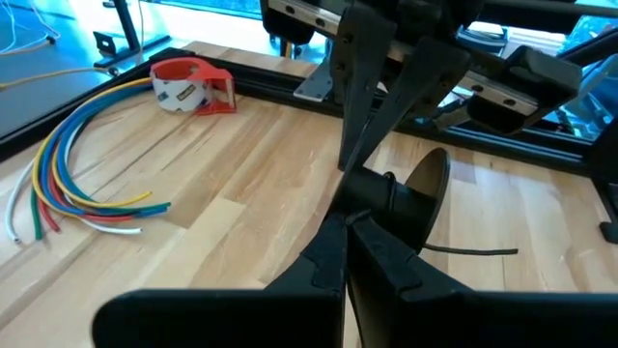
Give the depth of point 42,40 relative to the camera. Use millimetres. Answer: 2775 millimetres
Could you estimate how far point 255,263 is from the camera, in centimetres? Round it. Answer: 31 centimetres
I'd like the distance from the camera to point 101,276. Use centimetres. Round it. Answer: 29 centimetres
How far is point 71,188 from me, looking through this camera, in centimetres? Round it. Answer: 36 centimetres
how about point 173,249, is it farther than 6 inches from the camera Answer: Yes
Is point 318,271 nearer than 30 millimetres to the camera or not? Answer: No
